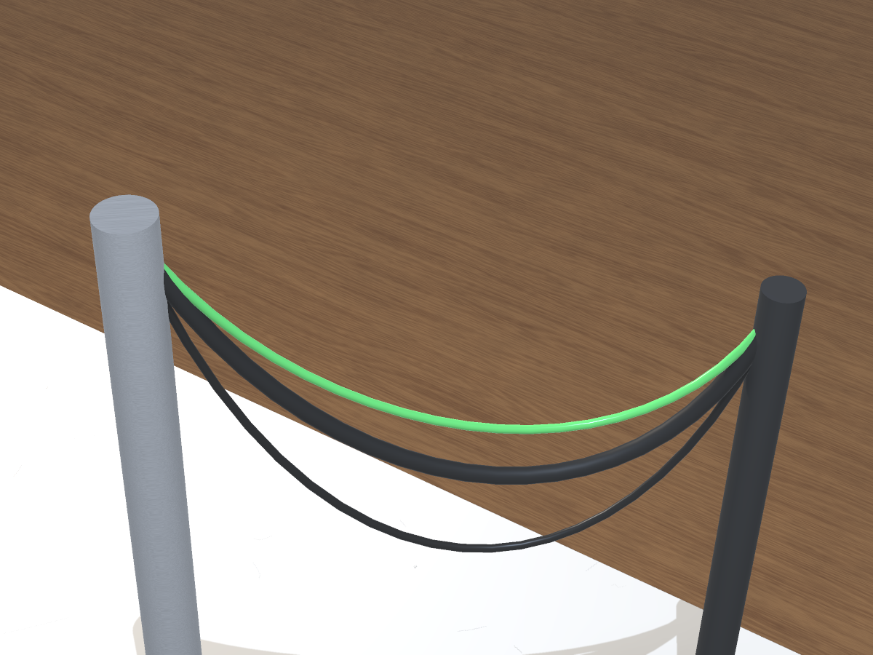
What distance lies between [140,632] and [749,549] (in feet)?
1.061

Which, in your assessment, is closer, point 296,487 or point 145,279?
point 145,279

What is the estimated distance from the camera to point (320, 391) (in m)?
2.319

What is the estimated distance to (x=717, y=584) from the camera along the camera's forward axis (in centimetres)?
73.9

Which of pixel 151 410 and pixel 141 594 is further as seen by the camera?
pixel 141 594

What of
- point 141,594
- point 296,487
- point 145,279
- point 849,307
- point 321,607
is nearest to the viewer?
point 145,279

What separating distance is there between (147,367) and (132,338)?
0.015 meters

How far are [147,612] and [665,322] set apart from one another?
1.815m

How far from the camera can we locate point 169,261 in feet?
8.330

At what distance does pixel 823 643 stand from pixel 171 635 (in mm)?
1425

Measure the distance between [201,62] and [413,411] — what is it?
2.414 metres

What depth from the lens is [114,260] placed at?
584mm

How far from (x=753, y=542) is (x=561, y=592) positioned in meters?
0.194

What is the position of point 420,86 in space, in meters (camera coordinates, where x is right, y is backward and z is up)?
(-0.028, -2.942, 0.412)

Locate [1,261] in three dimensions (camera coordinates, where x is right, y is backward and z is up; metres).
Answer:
(-0.642, -2.530, 0.097)

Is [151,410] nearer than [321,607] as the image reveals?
Yes

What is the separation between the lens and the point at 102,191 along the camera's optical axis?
8.779 feet

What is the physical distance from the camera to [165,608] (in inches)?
27.28

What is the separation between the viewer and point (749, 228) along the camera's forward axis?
103.86 inches

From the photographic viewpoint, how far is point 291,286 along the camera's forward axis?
98.38 inches

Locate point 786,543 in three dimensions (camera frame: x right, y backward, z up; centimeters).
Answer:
(43.2, -211.7, -26.6)

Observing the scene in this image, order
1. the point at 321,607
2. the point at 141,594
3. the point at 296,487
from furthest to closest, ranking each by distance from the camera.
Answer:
the point at 296,487 → the point at 321,607 → the point at 141,594

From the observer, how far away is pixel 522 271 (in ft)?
8.328
